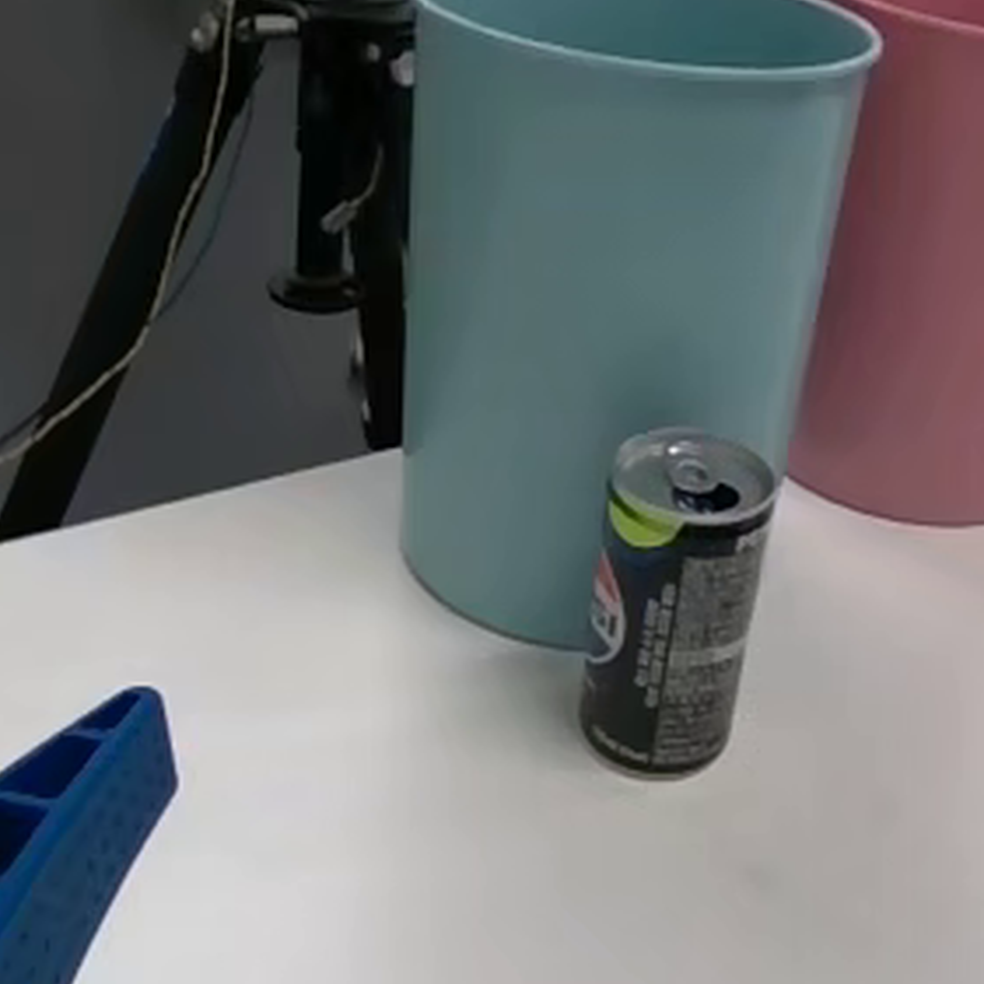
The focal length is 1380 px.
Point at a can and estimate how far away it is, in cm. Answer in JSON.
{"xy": [677, 576], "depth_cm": 41.7}
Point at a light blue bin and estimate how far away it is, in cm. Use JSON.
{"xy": [597, 201], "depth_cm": 42.6}
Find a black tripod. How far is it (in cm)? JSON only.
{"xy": [351, 85], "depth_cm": 86.8}
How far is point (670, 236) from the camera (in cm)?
43.4
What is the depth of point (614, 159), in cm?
41.9
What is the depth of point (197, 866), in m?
0.395
